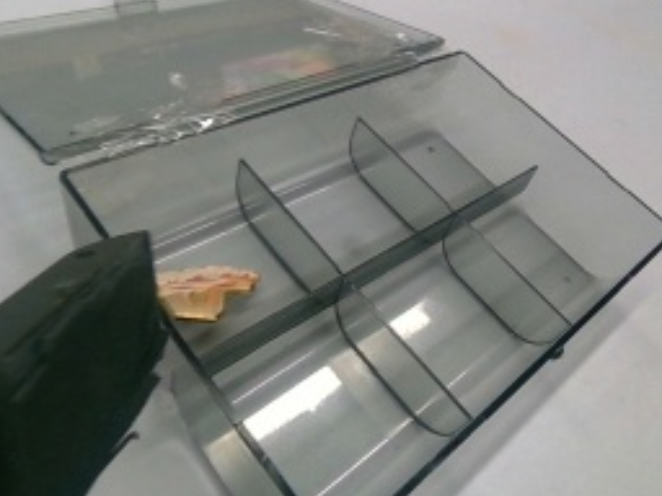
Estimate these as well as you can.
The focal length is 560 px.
Pixel (355,280) vs pixel (389,21): is the first one nearer the camera?
Yep
Pixel (301,202) vs the orange scrap near (208,290): is the first one nearer the camera?
Nope
Pixel (658,300) vs pixel (182,96): is the first one nearer the camera?
Nope
Please report the distance between the lens and pixel (42,264). (in centimeters)
Pixel (42,264) sits about 19.2 cm away.
Where along the depth axis is pixel (523,481), counting from the camera (centimeters)?
18.4 cm, roughly.
Now find how far pixel (658,300) is from the orange scrap near (208,290). (in centimeters)
They're about 20.5 cm apart.
Estimate how far pixel (523,481) lies from pixel (301,202) in the physical scene. (in centimeters)
Close to 13.4 cm.
Kindly provide the distance between pixel (389,21) and pixel (42,264). (in centimeters)
approx 19.5 cm
